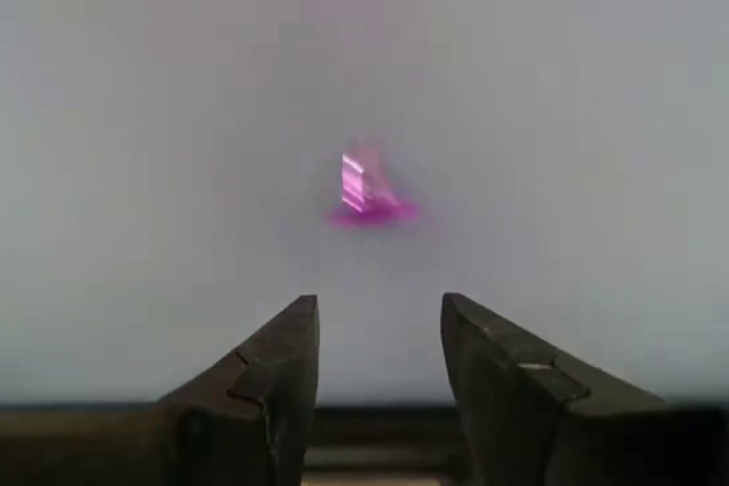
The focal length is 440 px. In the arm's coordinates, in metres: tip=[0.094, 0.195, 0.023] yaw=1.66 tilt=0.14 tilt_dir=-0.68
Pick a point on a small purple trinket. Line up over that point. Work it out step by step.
Small purple trinket: at (371, 208)
Spot straight below the gripper: (383, 262)
Error right in the image ≈ -0.004 m
Error up in the image ≈ 0.018 m
Image right, in the arm's axes = (cos(yaw), sin(yaw)) = (cos(1.66), sin(1.66)) = (-0.089, 0.996)
Image up, in the arm's axes = (-sin(yaw), cos(yaw)) = (-0.996, -0.089)
Move = error right * image right + error up * image up = -0.004 * (-0.089, 0.996) + 0.018 * (-0.996, -0.089) = (-0.018, -0.006) m
Target = tip + move = (0.094, 0.195) + (-0.018, -0.006) = (0.076, 0.189) m
Distance to move = sqrt((-0.018)^2 + (-0.006)^2) = 0.019 m
Lined up already (within 0.02 m)? 0.019 < 0.02, so yes
